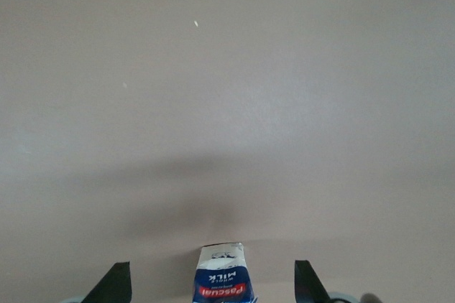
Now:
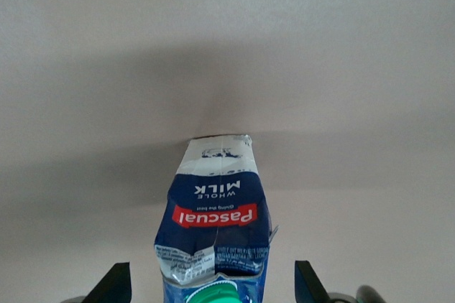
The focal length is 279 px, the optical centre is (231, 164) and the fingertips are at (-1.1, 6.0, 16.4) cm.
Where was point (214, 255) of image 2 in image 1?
out of view
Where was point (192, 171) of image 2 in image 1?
[207, 267]
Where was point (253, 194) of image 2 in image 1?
[243, 278]
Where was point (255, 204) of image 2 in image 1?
[244, 283]
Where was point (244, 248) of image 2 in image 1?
out of view
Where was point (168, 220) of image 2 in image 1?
[197, 293]
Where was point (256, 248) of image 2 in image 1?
out of view
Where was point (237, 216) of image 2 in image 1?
[234, 290]
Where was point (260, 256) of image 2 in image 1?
out of view
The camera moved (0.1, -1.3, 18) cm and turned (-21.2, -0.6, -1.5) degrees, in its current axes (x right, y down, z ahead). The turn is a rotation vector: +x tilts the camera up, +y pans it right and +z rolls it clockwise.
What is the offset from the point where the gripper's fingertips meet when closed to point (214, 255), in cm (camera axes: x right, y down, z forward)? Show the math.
Same point in image 1: out of view, so can't triangulate
Depth by eye ≈ 15.1 cm
Right of the camera = (x − centre x) × depth ÷ focal length = (214 − 231) × 15.1 ÷ 279 = -0.9 cm
Down from the camera = (y − centre y) × depth ÷ focal length = (255 − 164) × 15.1 ÷ 279 = 4.9 cm
Offset = (right, down, depth) − fingertips = (-0.9, 4.9, 15.1) − (-1.1, 6.0, 16.4) = (0.2, -1.1, -1.3) cm
Would the fingertips close on that exact spot? maybe
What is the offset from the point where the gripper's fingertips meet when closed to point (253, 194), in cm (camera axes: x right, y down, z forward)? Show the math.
Same point in image 1: (243, 278)
Lens distortion: small, but the parallax is too slight for a reliable depth
Depth by eye ≈ 19.9 cm
Right of the camera = (x − centre x) × depth ÷ focal length = (253 − 231) × 19.9 ÷ 279 = 1.6 cm
Down from the camera = (y − centre y) × depth ÷ focal length = (194 − 164) × 19.9 ÷ 279 = 2.1 cm
Offset = (right, down, depth) − fingertips = (1.6, 2.1, 19.9) − (-1.1, 6.0, 16.4) = (2.7, -3.9, 3.5) cm
Would the fingertips close on that exact spot? no
